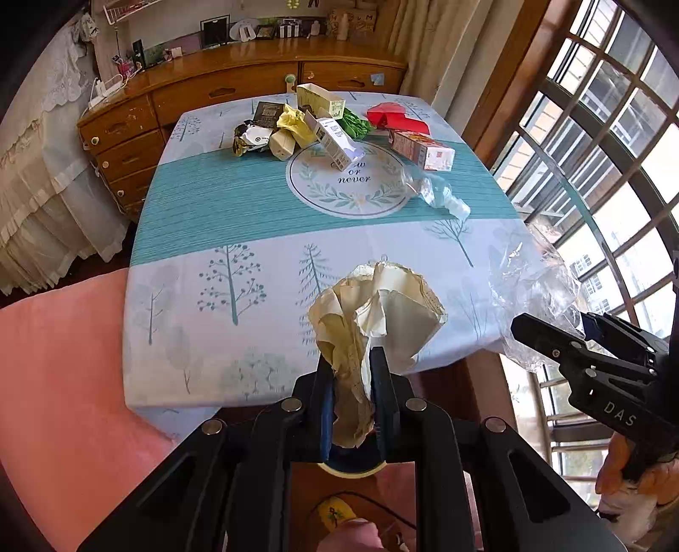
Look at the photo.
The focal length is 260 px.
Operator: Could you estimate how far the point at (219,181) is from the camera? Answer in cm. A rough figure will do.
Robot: That's 36 cm.
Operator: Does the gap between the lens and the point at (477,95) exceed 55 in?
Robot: No.
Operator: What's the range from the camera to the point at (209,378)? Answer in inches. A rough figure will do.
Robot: It's roughly 9 in from the lens.
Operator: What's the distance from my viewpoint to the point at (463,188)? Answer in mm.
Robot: I'd say 421 mm.
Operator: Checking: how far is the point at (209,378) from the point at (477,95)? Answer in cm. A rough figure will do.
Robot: Straight line: 93 cm.
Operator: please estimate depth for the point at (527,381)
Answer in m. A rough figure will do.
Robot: Approximately 0.65 m.
